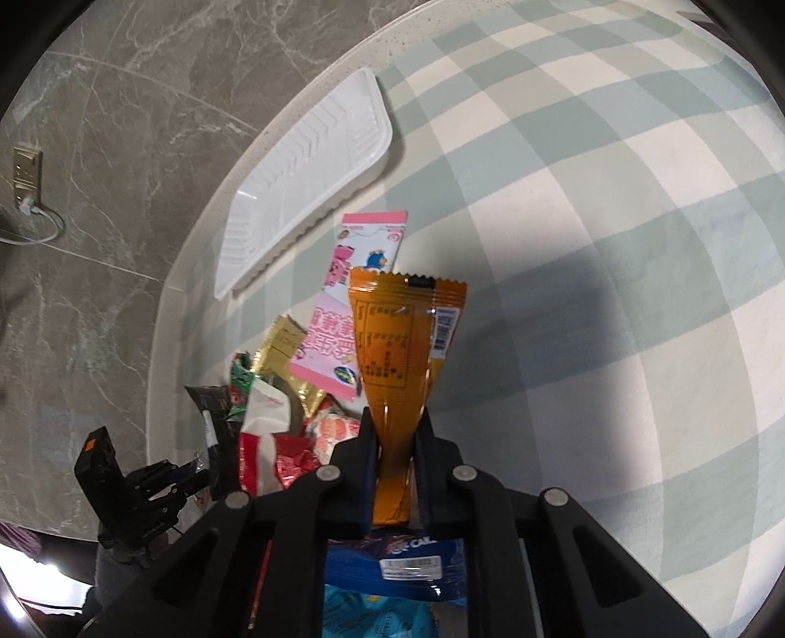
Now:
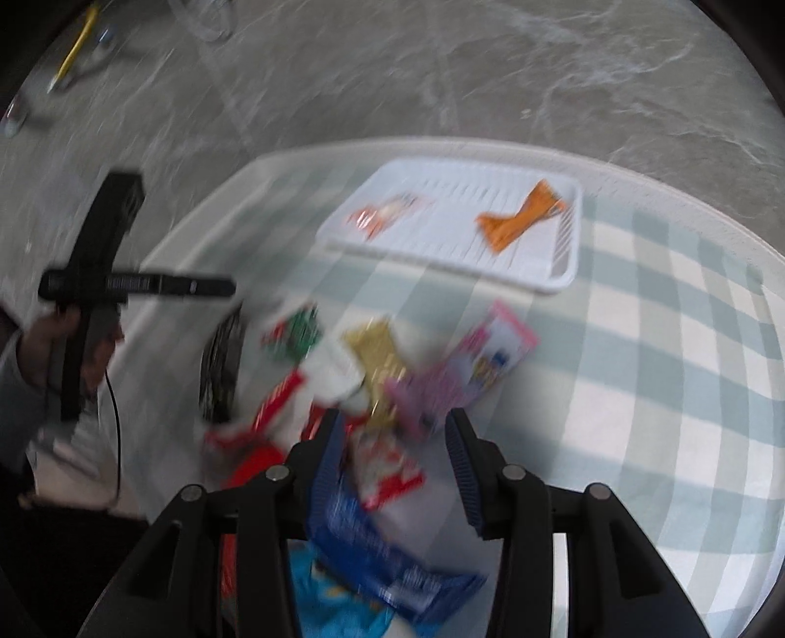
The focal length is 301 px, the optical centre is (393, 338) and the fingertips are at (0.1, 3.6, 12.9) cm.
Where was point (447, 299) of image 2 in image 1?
[318, 253]
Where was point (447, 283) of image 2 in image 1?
[313, 240]
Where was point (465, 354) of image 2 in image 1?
[333, 284]
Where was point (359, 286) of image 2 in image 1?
[263, 306]
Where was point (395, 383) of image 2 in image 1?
[298, 362]
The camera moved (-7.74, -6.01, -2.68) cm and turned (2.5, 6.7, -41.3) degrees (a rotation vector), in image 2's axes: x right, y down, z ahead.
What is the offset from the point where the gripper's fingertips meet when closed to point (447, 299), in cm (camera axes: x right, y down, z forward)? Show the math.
Same point in image 1: (318, 253)
Lens distortion: small
Without the rotation = (318, 253) rotated by (-2.5, -6.7, 41.3) degrees = (356, 224)
Disparity in x = 356 - 447 = -91 px
Pixels from centre = 356 - 393 = -37 px
Depth = (focal length · move right - pixels from centre · move ahead) / disparity = (301 · (-7.74) - (-37) · (-2.68)) / (-91) = (-2329.74 - 99.16) / (-91) = -2428.9 / (-91) = 26.7 cm
Right of the camera = (x - centre x) · depth / focal length = (447 - 393) · 26.7 / 301 = 4.8 cm
Down from the camera = (y - centre y) · depth / focal length = (299 - 338) · 26.7 / 301 = -3.5 cm
From the fingertips = (right, down, depth) - fingertips = (4.8, -3.5, 26.7) - (0.1, 3.6, 12.9) = (4.7, -7.1, 13.8) cm
Between the fingers? no
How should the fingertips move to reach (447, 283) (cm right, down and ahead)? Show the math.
Same point in image 1: (313, 240)
Lens distortion: small
Without the rotation = (313, 240) rotated by (-2.5, -6.7, 41.3) degrees = (361, 211)
Disparity in x = 361 - 447 = -86 px
Pixels from centre = 361 - 393 = -32 px
Depth = (focal length · move right - pixels from centre · move ahead) / disparity = (301 · (-7.74) - (-32) · (-2.68)) / (-86) = (-2329.74 - 85.76) / (-86) = -2415.5 / (-86) = 28.1 cm
Right of the camera ≈ 5.1 cm
Down from the camera ≈ -5.3 cm
From the fingertips = (right, down, depth) - fingertips = (5.1, -5.3, 28.1) - (0.1, 3.6, 12.9) = (5.0, -8.9, 15.2) cm
Between the fingers? no
